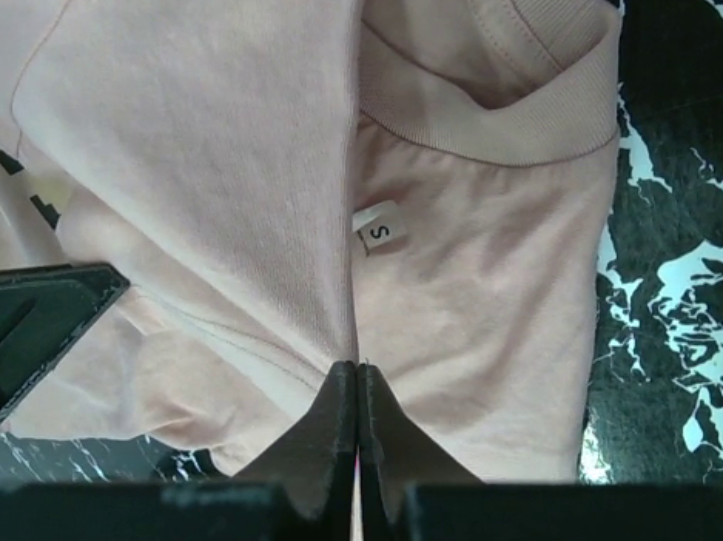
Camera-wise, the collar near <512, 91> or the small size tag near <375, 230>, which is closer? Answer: collar
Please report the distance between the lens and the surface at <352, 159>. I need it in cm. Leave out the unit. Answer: 19.4
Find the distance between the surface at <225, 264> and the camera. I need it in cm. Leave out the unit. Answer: 22.3
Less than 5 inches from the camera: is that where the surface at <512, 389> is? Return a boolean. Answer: false
